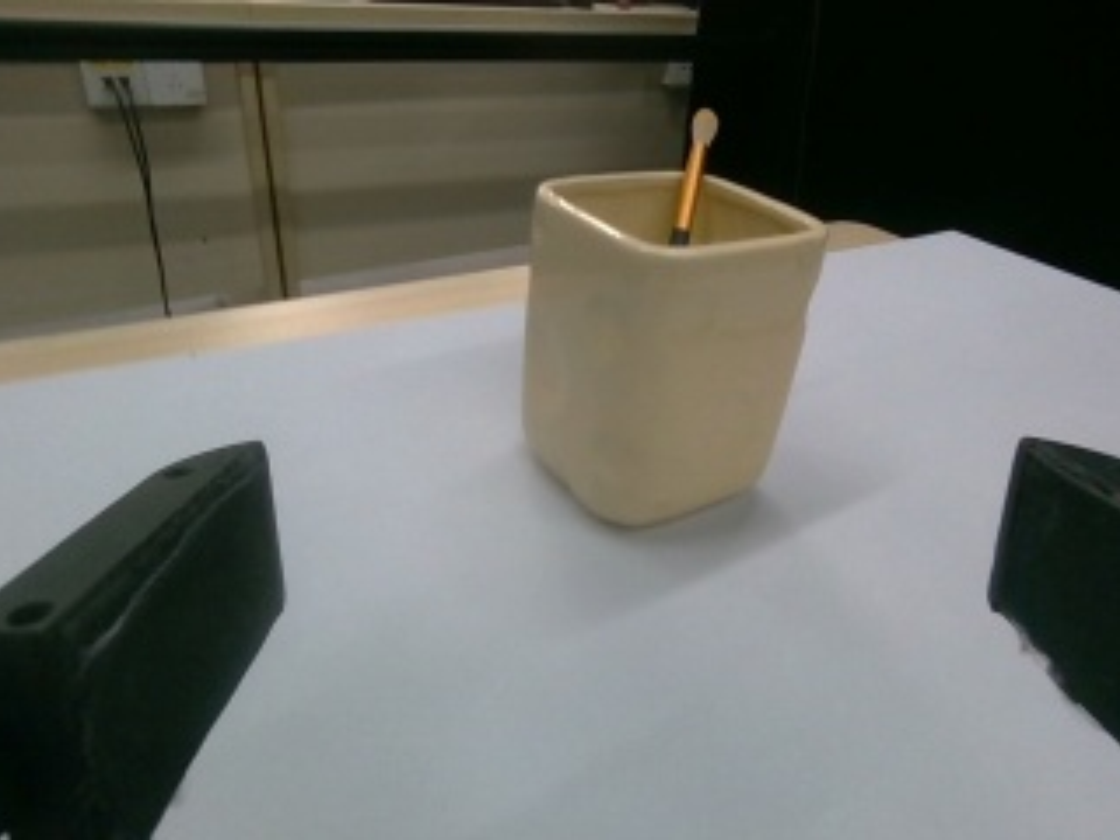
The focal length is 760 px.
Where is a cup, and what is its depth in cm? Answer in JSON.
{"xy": [663, 323], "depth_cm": 22.9}
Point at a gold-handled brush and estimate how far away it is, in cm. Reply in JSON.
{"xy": [701, 124], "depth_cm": 29.4}
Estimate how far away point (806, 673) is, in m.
0.231
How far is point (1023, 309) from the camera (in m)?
0.501
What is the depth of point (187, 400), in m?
0.334
